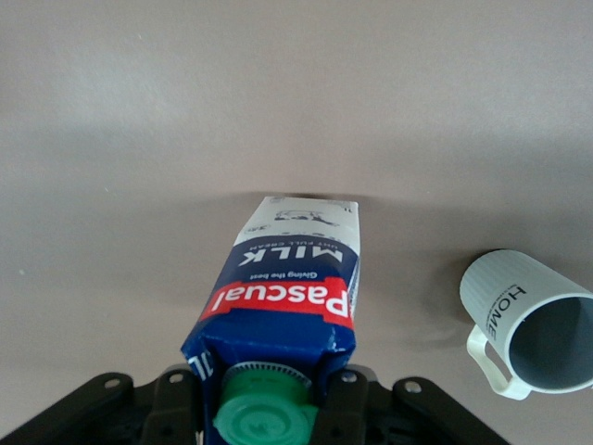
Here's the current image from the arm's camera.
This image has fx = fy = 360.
Operator: Estimate how far from the lens the spot at <356, 317> is. No need to be exact. Use a full sentence.
Robot: The spot at <356, 317> has a depth from the camera of 14in.
Operator: Would you say the spot at <575, 35> is behind the spot at <169, 361>, depth-wise, from the camera's view? (Y/N)
Robot: N
Operator: Where along the depth axis is the spot at <48, 340>, counting from the camera? No need to be exact. Use a full sentence.
Robot: The camera sees the spot at <48, 340> at a depth of 15in.
Operator: Depth to the green cap at <264, 408>, please. No need to be exact. Use a full sentence.
Robot: Seen from the camera, the green cap at <264, 408> lies at a depth of 4in.
Operator: Find the depth of the milk at <287, 287>. No need to be exact. Use a full sentence.
Robot: From where the picture was taken, the milk at <287, 287> is about 5in away.
Operator: Report the depth value at the spot at <168, 357>. No need to be exact. Use a full sentence.
Robot: In camera coordinates, the spot at <168, 357> has a depth of 15in.
Operator: i need the depth for the spot at <518, 350>
No need to be exact. Use a full sentence.
Robot: The z-distance from the camera to the spot at <518, 350> is 12in.
Operator: Depth of the spot at <98, 196> from the viewer? No need to be exact. Use a full sentence.
Robot: Relative to the camera, the spot at <98, 196> sits at a depth of 13in.
